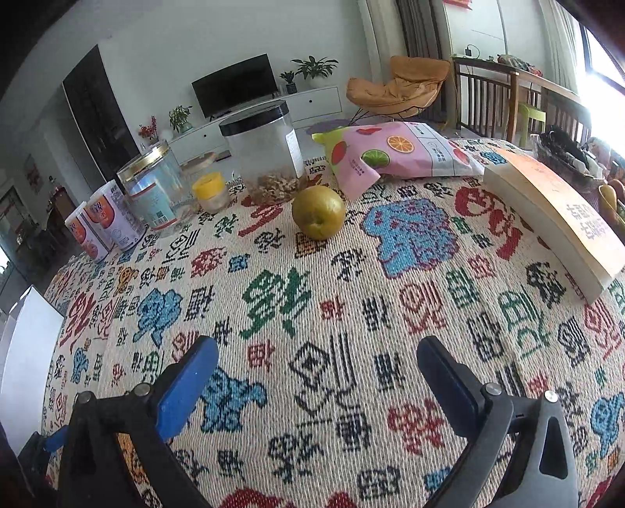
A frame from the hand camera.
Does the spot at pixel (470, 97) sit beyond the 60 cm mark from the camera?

yes

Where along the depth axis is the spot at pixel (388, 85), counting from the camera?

~151.6 cm

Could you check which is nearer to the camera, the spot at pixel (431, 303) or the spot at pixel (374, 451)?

the spot at pixel (374, 451)

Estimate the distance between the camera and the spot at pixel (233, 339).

~17.4 cm

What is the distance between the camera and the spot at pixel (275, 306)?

~18.6 cm

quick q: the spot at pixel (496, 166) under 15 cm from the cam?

no

